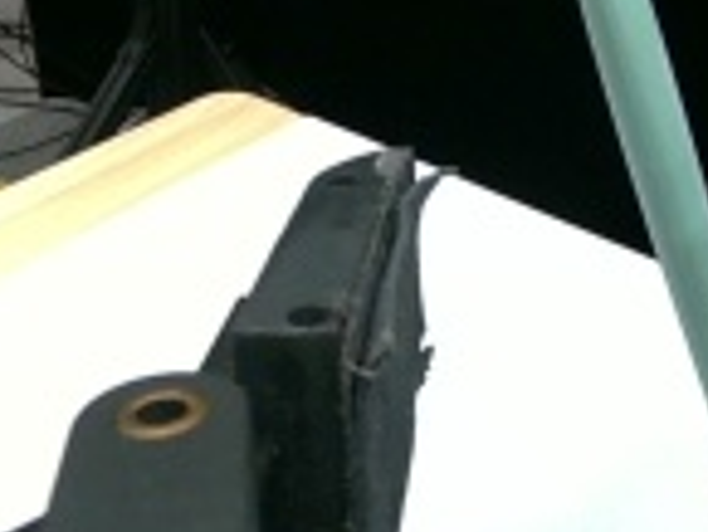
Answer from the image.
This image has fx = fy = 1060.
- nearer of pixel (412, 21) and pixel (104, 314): pixel (104, 314)
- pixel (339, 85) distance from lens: 58.8 inches
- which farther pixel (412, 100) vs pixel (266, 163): pixel (412, 100)
